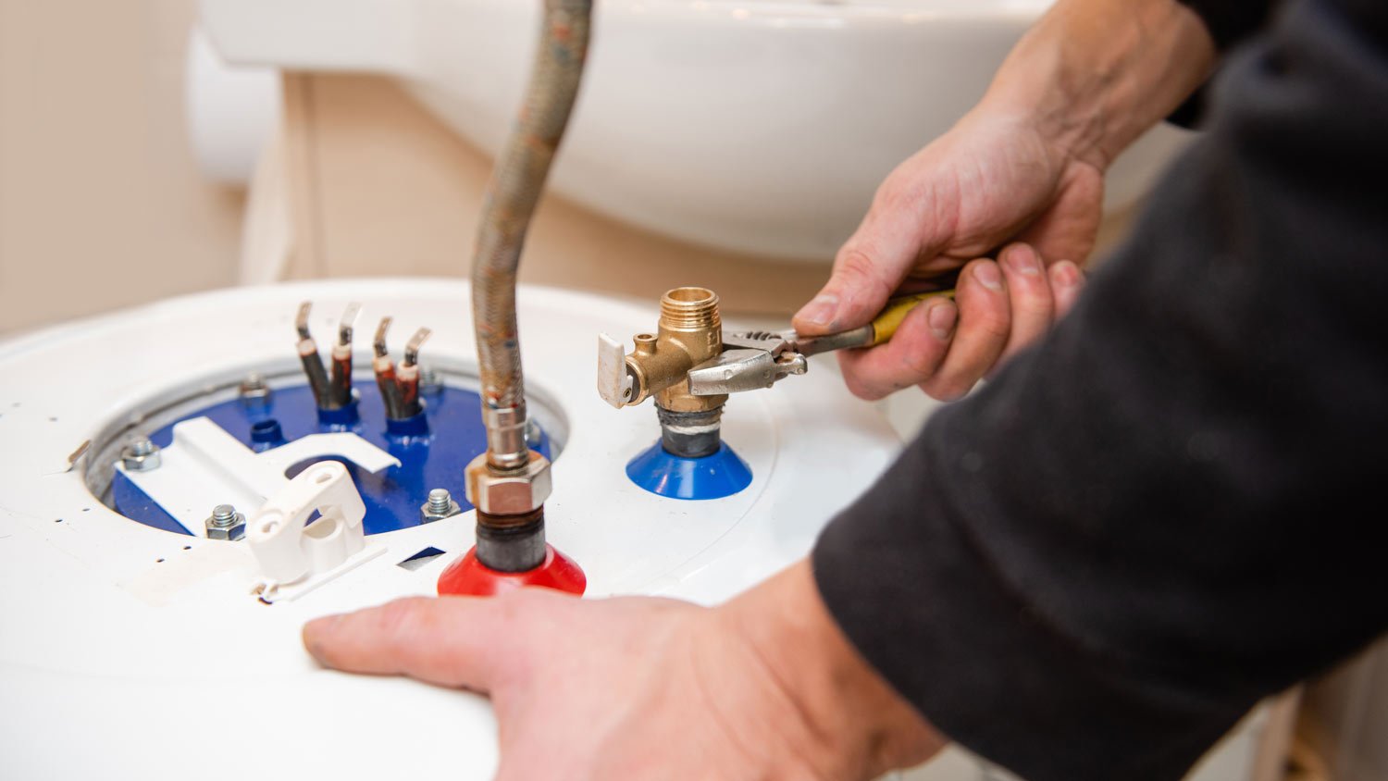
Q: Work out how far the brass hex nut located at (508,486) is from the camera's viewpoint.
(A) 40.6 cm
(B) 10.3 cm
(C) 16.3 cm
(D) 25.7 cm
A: (A) 40.6 cm
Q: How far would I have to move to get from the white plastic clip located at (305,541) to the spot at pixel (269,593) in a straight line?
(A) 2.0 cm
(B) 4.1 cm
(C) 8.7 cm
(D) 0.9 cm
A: (A) 2.0 cm
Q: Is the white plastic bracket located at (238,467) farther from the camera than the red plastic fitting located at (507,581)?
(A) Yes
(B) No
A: (A) Yes
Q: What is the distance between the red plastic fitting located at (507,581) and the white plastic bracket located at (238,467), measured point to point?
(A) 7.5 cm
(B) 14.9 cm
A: (B) 14.9 cm
